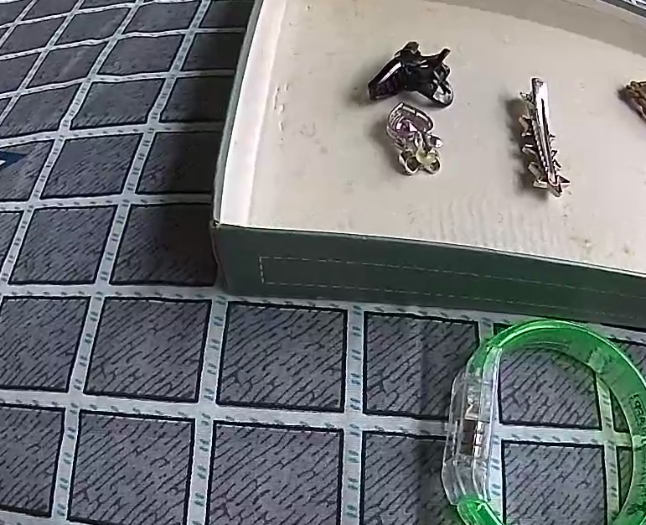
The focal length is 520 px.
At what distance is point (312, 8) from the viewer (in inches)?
10.14

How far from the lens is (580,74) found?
0.243m

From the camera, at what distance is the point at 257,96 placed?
20.0cm

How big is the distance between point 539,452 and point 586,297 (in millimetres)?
51

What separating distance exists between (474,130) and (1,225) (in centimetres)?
19.4

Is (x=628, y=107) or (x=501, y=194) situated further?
(x=628, y=107)

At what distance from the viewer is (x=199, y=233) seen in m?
0.176

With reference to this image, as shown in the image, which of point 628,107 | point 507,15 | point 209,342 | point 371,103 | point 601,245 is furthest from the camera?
point 507,15

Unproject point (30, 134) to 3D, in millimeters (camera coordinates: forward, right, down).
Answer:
(206, -131, -66)

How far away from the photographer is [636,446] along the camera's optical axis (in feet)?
0.459

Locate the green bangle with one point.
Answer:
(559, 444)

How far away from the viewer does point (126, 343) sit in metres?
0.152

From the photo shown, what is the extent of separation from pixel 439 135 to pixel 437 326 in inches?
3.34

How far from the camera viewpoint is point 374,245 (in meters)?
0.135

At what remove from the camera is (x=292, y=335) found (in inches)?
6.16

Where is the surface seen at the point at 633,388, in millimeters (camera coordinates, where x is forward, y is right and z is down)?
(142, 100, 35)

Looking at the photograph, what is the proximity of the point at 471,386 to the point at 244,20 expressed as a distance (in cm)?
21.9
